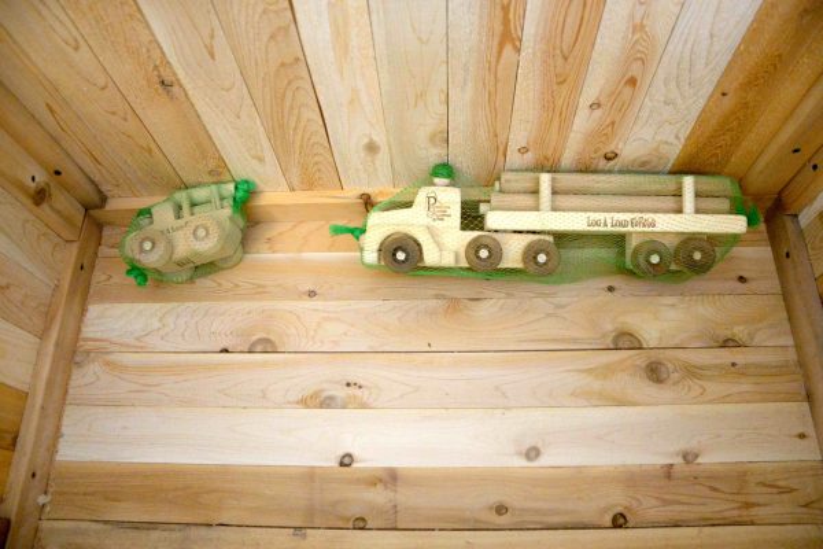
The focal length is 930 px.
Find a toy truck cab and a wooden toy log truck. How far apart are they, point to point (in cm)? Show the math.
Toy truck cab: at (413, 231), depth ≈ 137.4 cm
Wooden toy log truck: at (557, 212), depth ≈ 136.7 cm
Offset across the image ≈ 21.4 cm
Depth offset = 137.4 − 136.7 = 0.7 cm
Total distance = √(offset across the image² + depth offset²) = √(21.4² + 0.7²) = 21.4 cm
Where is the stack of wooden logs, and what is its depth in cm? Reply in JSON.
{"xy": [609, 194], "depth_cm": 140.0}
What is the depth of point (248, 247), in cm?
150.7
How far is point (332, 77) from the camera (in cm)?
126.4
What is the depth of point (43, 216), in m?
1.425
